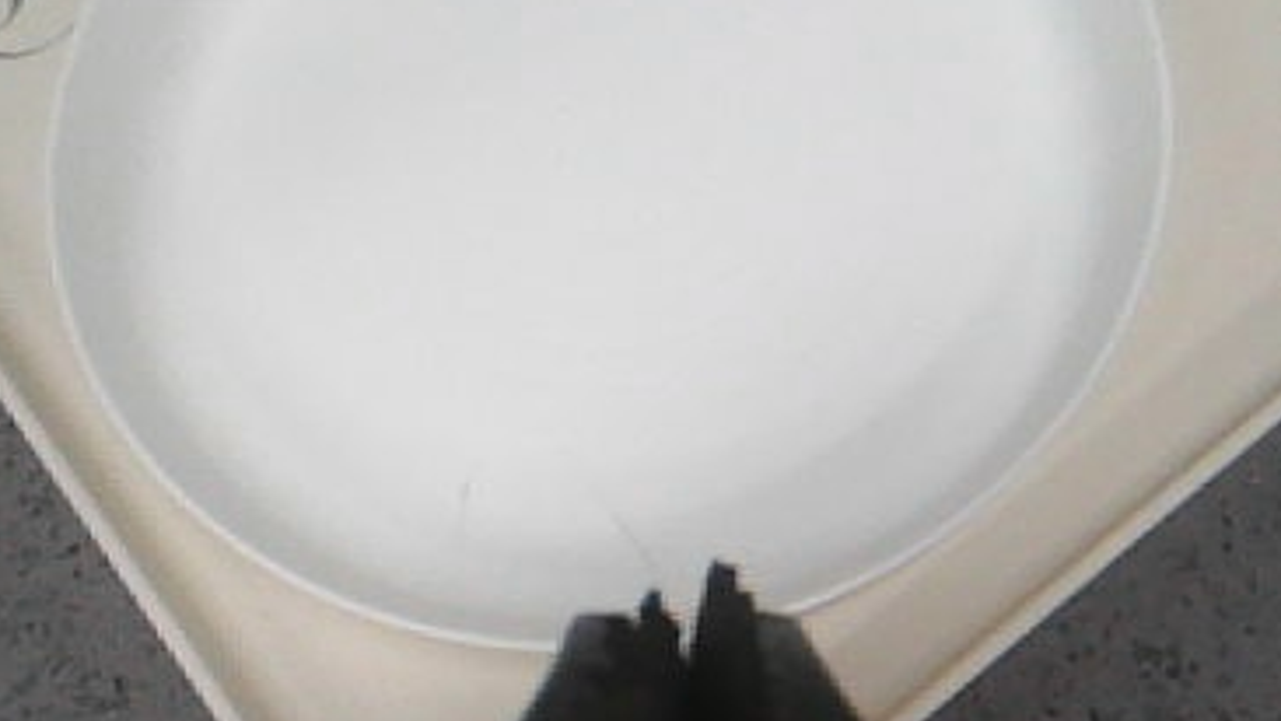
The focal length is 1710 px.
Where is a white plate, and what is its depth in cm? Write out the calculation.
Position in the image: (614, 120)
Endpoints: (52, 228), (1162, 76)
Size in pixels = √((1162 − 52)² + (228 − 76)²) = 1120 px
Physical size ≈ 18.4 cm
Depth = focal length × physical size / size in pixels = 1710 × 18.4 / 1120 = 28.1 cm
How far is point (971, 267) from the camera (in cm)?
28.7
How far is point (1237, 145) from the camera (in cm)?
29.2
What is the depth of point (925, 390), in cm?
27.8
